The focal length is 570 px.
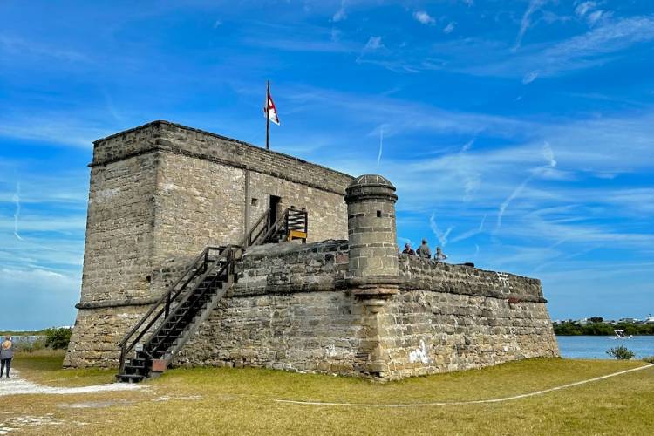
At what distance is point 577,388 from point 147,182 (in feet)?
44.7

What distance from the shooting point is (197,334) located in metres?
16.2

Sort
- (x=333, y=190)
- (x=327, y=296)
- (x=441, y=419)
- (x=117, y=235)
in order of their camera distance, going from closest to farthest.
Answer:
(x=441, y=419) < (x=327, y=296) < (x=117, y=235) < (x=333, y=190)

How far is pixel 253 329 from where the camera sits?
1513cm

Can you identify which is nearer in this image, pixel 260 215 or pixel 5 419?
pixel 5 419

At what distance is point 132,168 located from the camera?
19.0 meters

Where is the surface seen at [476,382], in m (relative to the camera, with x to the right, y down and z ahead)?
(3.47, 3.81, 13.26)

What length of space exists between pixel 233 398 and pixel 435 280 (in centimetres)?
728

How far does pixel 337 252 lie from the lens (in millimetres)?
14023

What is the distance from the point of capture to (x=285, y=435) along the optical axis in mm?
7238

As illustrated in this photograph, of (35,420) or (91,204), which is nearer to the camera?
(35,420)

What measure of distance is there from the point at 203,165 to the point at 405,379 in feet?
34.2

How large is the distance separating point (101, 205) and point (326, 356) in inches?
418

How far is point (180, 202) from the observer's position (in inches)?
738

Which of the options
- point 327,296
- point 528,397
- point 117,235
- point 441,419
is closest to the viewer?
point 441,419

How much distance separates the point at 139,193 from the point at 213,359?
20.6 ft

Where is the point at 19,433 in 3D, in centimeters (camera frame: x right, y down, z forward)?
(-393, 276, 732)

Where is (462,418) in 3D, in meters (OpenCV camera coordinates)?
(1.94, 2.88, 8.19)

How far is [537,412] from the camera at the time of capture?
860cm

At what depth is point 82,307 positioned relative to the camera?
19.4 metres

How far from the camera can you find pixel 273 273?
49.9 ft

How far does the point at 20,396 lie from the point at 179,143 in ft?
31.9

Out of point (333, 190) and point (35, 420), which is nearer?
point (35, 420)
